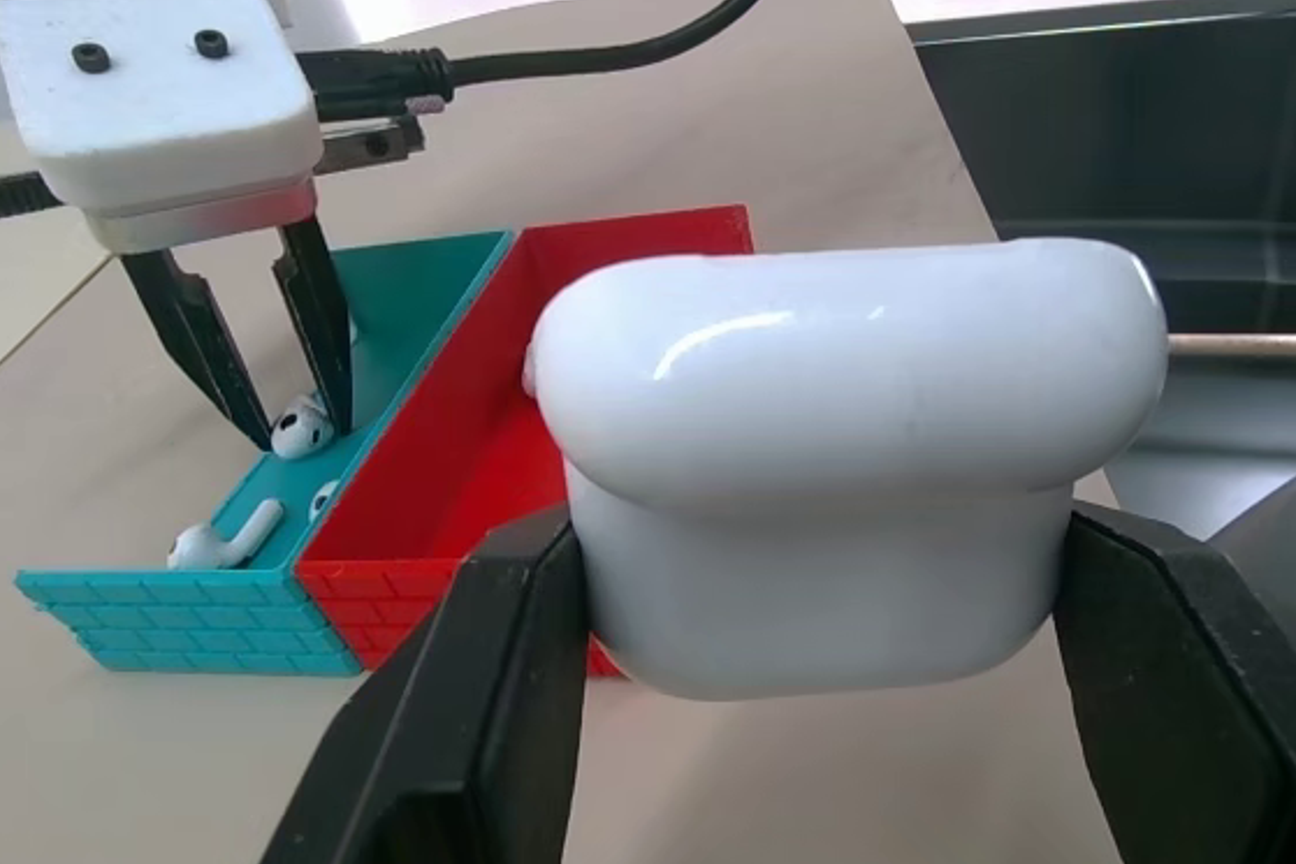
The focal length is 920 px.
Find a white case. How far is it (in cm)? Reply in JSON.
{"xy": [835, 459], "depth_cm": 7.2}
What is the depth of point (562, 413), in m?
0.073
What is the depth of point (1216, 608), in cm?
7.1
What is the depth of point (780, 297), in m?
0.072
